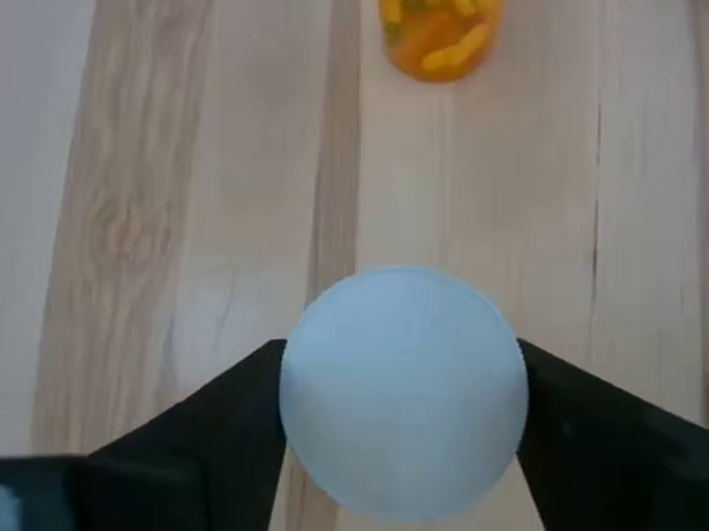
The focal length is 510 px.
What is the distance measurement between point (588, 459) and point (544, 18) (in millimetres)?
156

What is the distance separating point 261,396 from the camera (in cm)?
8.3

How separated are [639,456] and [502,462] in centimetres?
2.9

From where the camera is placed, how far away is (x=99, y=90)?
0.18 meters

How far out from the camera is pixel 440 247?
164 mm

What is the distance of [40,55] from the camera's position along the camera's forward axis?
0.19 meters

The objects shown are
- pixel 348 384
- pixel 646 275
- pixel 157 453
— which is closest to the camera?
pixel 157 453

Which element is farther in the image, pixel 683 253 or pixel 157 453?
pixel 683 253

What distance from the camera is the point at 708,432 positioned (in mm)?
64

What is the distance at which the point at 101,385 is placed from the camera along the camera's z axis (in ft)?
0.54

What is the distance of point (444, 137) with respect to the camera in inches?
6.70

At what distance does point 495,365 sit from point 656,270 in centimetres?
9.9

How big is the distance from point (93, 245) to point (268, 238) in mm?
61

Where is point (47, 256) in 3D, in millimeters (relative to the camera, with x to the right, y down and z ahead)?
(-106, -3, 176)

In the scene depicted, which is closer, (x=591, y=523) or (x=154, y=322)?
(x=591, y=523)

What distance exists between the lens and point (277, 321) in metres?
0.16

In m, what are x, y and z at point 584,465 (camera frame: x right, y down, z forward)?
(0.033, 0.029, 0.072)

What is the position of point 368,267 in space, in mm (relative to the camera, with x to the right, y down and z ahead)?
(5, 1, 165)

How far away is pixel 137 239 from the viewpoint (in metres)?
0.17

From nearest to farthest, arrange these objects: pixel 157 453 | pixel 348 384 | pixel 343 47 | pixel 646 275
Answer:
pixel 157 453
pixel 348 384
pixel 646 275
pixel 343 47

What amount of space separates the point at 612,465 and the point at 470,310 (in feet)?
0.11

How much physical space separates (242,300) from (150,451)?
106 mm

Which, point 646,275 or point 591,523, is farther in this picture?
point 646,275
